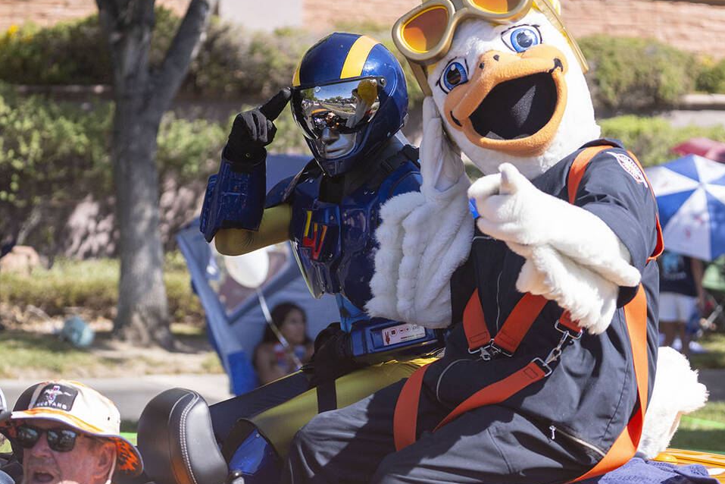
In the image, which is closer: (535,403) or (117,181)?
(535,403)

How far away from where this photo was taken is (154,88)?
17.8 meters

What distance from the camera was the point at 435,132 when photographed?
5045 millimetres

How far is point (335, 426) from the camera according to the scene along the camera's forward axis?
190 inches

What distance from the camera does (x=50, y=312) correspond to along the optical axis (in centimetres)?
2040

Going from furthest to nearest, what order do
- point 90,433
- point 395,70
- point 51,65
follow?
point 51,65 → point 395,70 → point 90,433

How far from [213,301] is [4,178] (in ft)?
30.5

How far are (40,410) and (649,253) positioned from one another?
134 centimetres

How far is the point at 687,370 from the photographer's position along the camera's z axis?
5.04 meters

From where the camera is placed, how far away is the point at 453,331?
505 centimetres

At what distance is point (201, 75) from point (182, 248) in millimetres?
11000

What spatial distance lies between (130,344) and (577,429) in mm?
13661

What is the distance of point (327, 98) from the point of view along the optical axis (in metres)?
5.37

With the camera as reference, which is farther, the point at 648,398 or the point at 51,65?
the point at 51,65

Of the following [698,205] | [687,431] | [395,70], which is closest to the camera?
[395,70]

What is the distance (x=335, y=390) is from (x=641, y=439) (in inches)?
37.8

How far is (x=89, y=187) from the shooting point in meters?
23.7

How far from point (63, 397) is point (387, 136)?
5.95 feet

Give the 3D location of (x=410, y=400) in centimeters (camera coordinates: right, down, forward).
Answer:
(12, 39, 485)

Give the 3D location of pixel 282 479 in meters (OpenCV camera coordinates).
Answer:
(-0.19, 0.58, 4.85)

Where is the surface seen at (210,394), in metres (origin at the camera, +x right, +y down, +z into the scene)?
(-1.15, 1.14, 14.89)

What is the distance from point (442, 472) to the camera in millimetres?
4357

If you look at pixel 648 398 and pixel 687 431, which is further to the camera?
pixel 687 431
